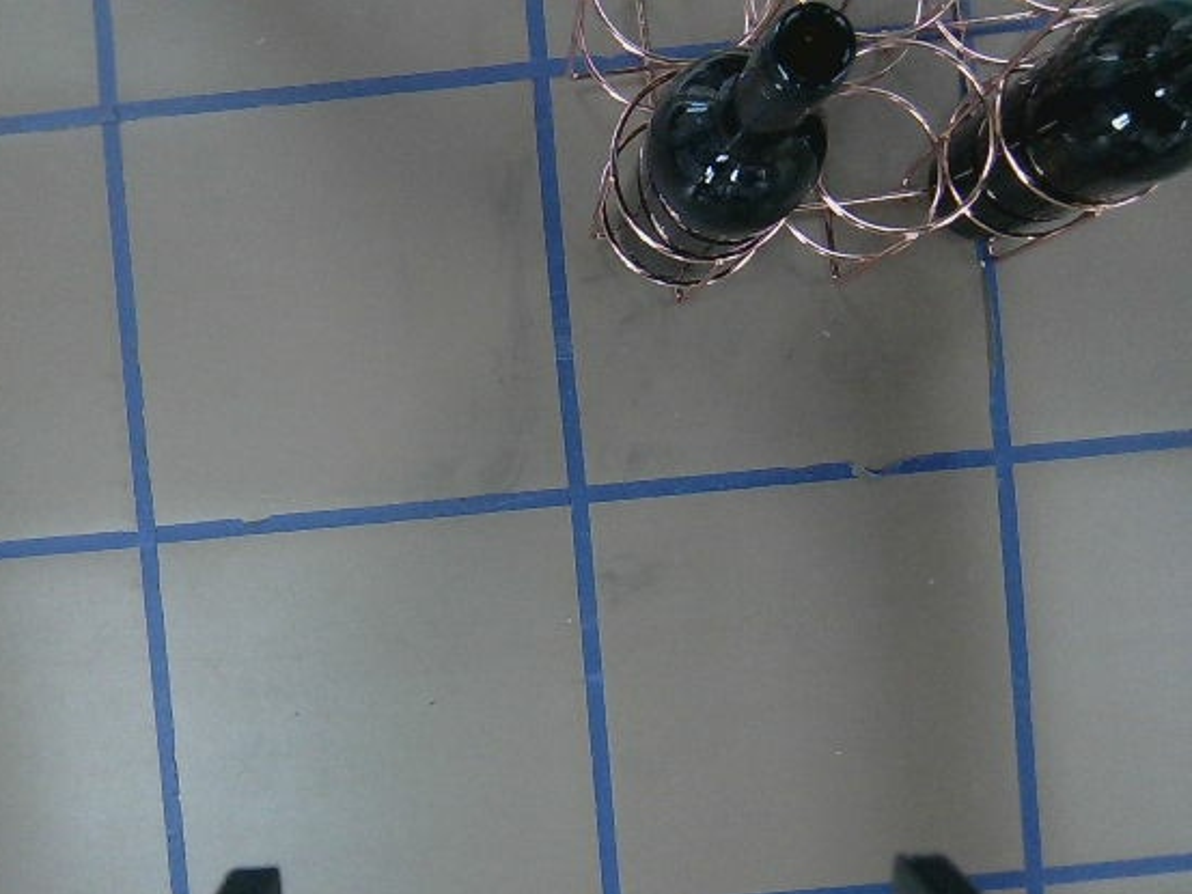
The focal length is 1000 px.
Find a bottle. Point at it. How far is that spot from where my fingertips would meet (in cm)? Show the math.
Where the fingertips would meet: pixel (582, 882), depth ≈ 16.0 cm
Bottle: pixel (1098, 117), depth ≈ 39.4 cm
Ahead = object depth - fingertip depth = 39.4 - 16.0 = 23.4 cm
Right of the fingertips ≈ 22.1 cm
Down from the fingertips ≈ -21.6 cm
Total distance = √(ahead² + right² + down²) = √(23.4² + 22.1² + (-21.6)²) = 38.8 cm
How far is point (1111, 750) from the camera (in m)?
0.557
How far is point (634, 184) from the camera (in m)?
0.542
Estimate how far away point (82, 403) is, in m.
0.560
